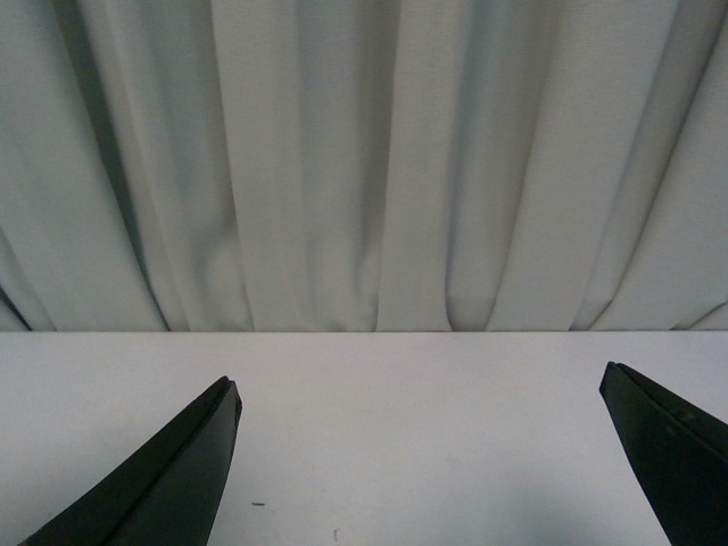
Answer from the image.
Q: Let me know whether the surface at (390, 402) is farther from the camera than 300 millimeters.
Options: No | Yes
A: Yes
Q: delta depth the surface at (363, 395) vs the surface at (393, 121)?
Options: 86 millimeters | 42 millimeters
A: 86 millimeters
Q: From the camera, how far is the surface at (518, 63)?
Options: 374 millimeters | 182 millimeters | 88 millimeters
A: 374 millimeters
Q: What is the depth separation between the surface at (0, 444) and the surface at (71, 256), the farther of the two?
Options: 40 millimeters | 66 millimeters
A: 66 millimeters
